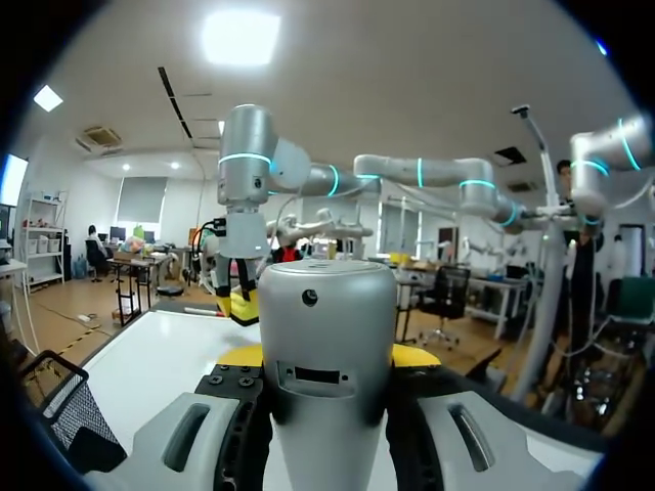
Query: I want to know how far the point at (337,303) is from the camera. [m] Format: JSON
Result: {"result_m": 0.06}
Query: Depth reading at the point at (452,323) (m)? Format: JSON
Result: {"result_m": 2.89}
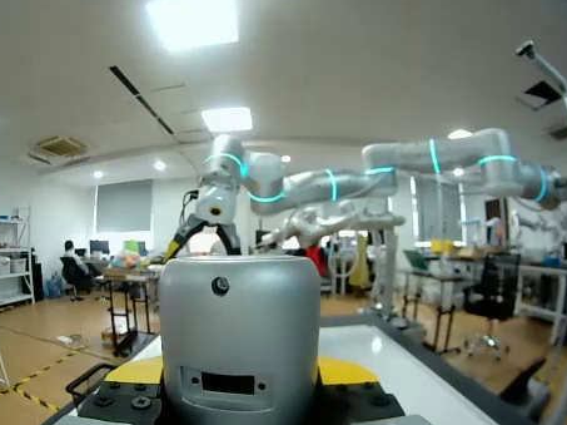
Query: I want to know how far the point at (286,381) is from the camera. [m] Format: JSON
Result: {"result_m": 0.06}
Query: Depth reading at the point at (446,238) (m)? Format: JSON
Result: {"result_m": 4.24}
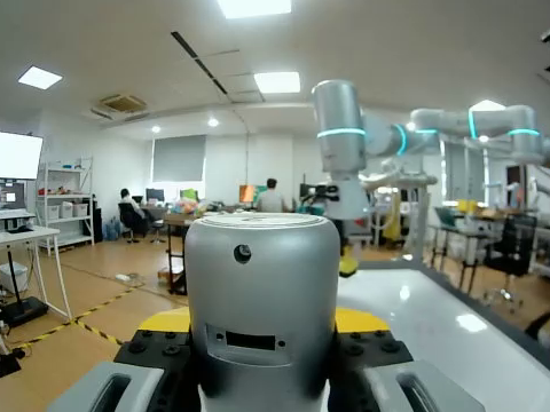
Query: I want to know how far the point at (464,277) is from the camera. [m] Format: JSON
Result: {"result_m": 2.24}
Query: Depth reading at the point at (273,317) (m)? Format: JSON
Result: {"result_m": 0.06}
